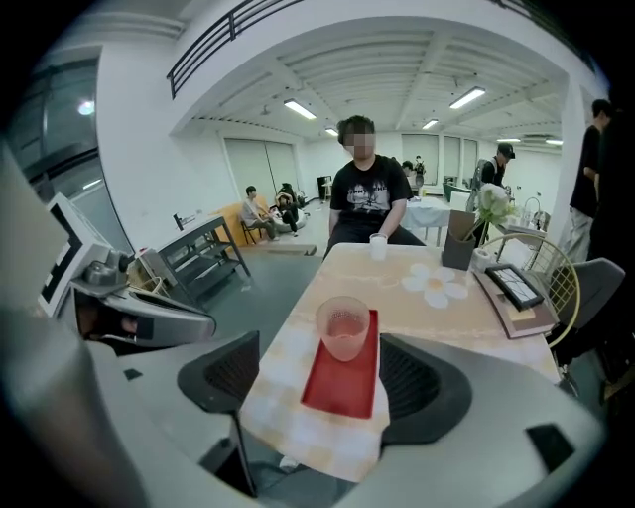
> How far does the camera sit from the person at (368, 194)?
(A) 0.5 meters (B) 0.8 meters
B
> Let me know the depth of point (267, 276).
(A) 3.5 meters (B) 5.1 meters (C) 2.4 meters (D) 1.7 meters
D
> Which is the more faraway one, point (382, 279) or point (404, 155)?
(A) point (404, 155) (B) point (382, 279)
A
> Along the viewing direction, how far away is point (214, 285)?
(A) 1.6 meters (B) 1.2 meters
A
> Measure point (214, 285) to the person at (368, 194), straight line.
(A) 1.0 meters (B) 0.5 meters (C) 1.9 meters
C
